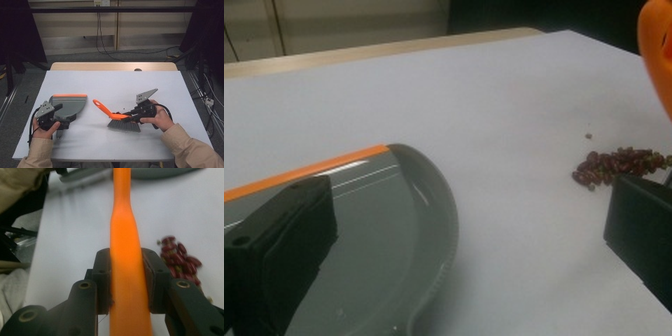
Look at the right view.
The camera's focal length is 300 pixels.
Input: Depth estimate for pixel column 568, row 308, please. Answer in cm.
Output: 17
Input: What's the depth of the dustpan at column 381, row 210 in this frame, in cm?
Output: 20
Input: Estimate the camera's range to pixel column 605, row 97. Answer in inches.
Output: 16
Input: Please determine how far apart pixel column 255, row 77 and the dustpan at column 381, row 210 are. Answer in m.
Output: 0.24
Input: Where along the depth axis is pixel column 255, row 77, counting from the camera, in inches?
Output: 13
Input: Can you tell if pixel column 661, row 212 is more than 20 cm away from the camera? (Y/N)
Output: N
